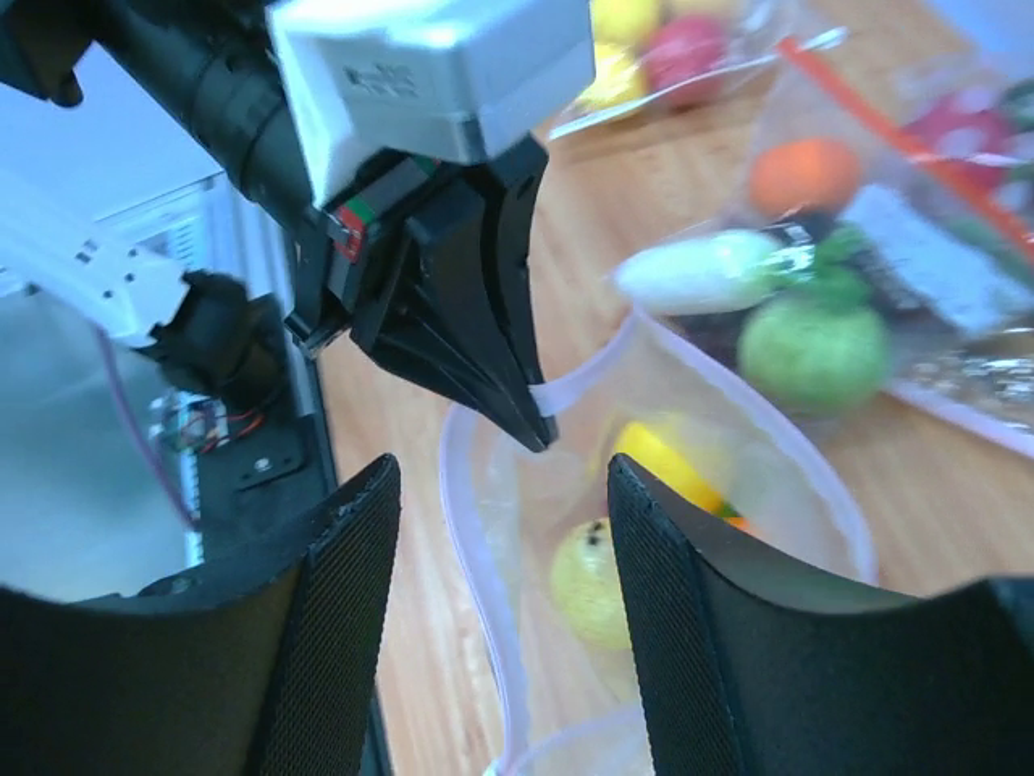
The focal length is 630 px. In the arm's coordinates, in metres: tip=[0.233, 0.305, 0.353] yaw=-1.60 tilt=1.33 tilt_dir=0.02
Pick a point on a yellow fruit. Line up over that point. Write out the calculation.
Yellow fruit: pixel (584, 574)
Where the gripper would land: (588, 593)
Gap right in the image ≈ -0.001 m
Gap up in the image ≈ 0.010 m
Image right, in the arm's axes = (cos(yaw), sin(yaw)) = (cos(-1.60), sin(-1.60)) = (-0.029, -1.000)
Image up, in the arm's axes = (-sin(yaw), cos(yaw)) = (1.000, -0.029)
Move = gap right × image right + gap up × image up = -0.001 × (-0.029, -1.000) + 0.010 × (1.000, -0.029) = (0.010, 0.001) m
Target = tip + move = (0.233, 0.305) + (0.010, 0.001) = (0.243, 0.306) m
Distance to move = √(0.010² + 0.001²) = 0.010 m
Lined up before moving (within 0.02 m)? 0.010 < 0.02, so yes
